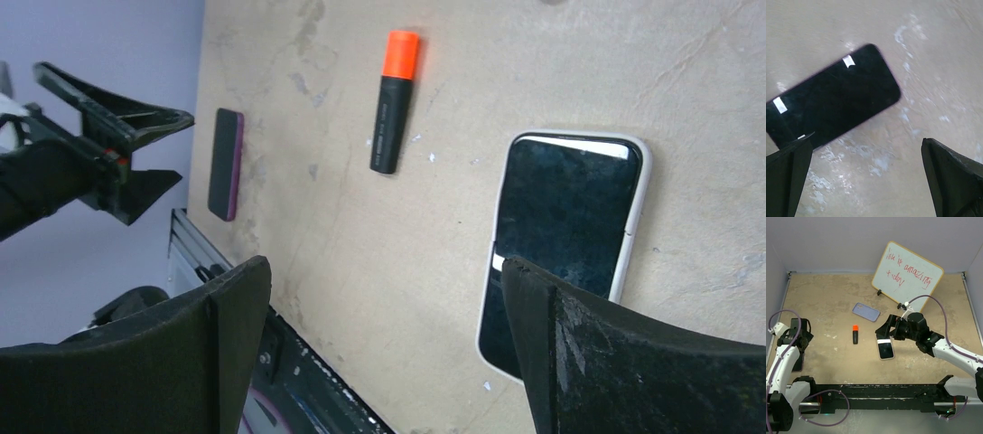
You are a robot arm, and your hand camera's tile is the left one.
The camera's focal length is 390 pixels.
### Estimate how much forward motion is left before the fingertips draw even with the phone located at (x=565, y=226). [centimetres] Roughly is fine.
5 cm

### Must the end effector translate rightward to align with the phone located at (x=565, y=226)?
yes

